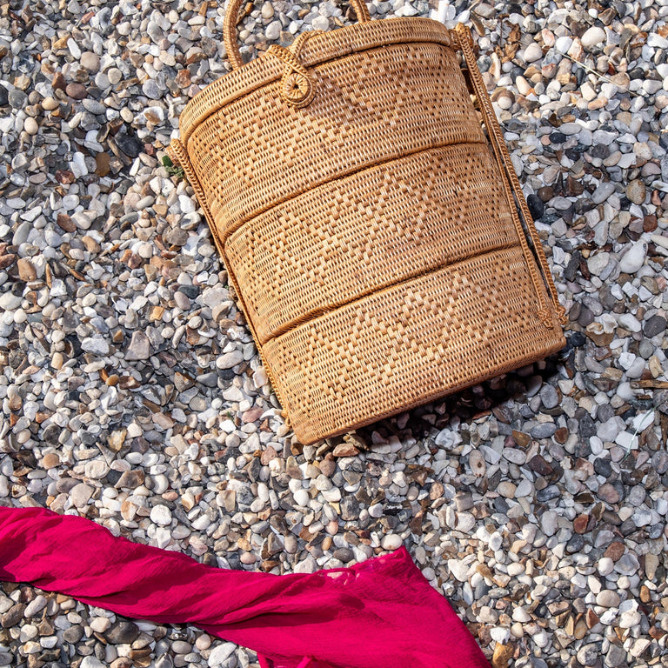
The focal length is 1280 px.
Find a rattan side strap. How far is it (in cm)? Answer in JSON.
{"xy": [513, 188], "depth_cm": 110.2}
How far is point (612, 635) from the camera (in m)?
1.125
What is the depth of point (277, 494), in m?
1.167
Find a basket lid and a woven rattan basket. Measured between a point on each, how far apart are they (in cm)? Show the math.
Basket lid: at (310, 59), depth ≈ 99.8 cm
Woven rattan basket: at (366, 214), depth ≈ 100.5 cm
Offset in the image plane ≈ 12.8 cm
Depth offset = 100.5 − 99.8 = 0.7 cm
Total distance = √(offset in the image plane² + depth offset²) = √(12.8² + 0.7²) = 12.8 cm
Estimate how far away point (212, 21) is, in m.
1.235
